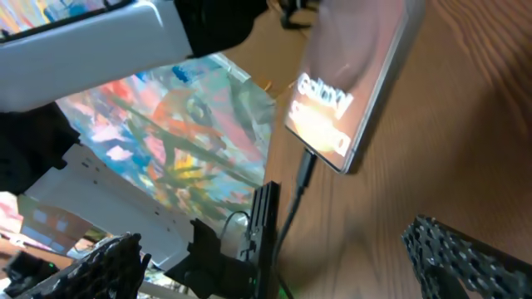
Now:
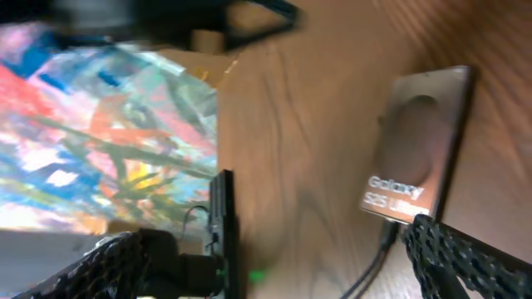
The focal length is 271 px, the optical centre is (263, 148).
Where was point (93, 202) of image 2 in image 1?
[138, 181]
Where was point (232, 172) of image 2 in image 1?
[279, 185]
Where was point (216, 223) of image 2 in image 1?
[255, 232]
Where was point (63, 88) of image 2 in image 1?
[141, 75]
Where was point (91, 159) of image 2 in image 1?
[147, 143]
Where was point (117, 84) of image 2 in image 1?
[187, 80]
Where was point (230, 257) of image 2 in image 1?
[264, 268]
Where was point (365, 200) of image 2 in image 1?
hidden
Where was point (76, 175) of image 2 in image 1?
[130, 154]
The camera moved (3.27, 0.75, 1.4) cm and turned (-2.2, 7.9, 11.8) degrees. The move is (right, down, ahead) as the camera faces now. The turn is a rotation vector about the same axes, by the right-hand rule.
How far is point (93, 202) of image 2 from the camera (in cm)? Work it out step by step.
In image 1: (138, 181)
Lens distortion: small
Without the rotation = (138, 181) rotated by (2.2, -7.9, -11.8) degrees = (100, 203)
Parallax in x = 100 - 93 = 7 px, too small to triangulate
Depth by eye ≈ 134.0 cm
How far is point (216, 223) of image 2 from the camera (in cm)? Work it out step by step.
In image 1: (255, 232)
Lens distortion: small
Without the rotation = (255, 232) rotated by (2.2, -7.9, -11.8) degrees = (234, 225)
Parallax in x = 234 - 216 = 18 px
Pixels from centre = 234 - 263 = -29 px
Depth = (focal length × move right - pixels from centre × move ahead) / parallax = (271 × 3.27 - (-29) × 1.4) / 18 = (886.17 - (-40.6)) / 18 = 926.77 / 18 = 51.5 cm
